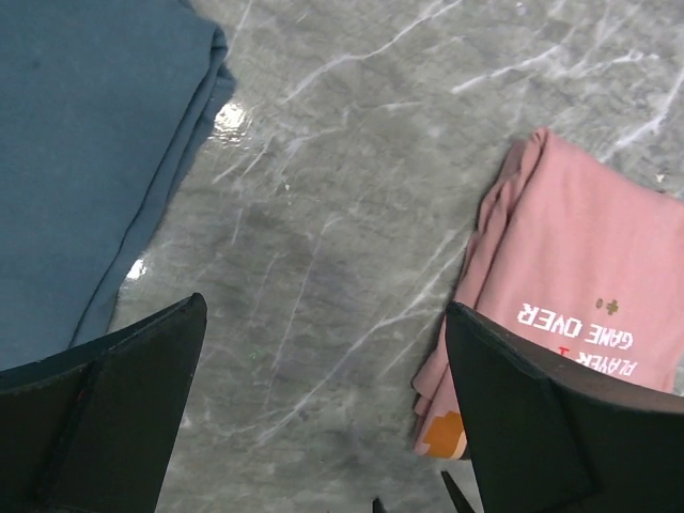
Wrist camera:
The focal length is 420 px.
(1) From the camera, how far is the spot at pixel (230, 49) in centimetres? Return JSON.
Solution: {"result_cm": 20.6}
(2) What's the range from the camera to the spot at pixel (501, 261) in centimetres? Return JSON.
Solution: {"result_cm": 25.4}
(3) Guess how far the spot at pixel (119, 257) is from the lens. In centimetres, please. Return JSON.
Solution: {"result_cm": 19.6}
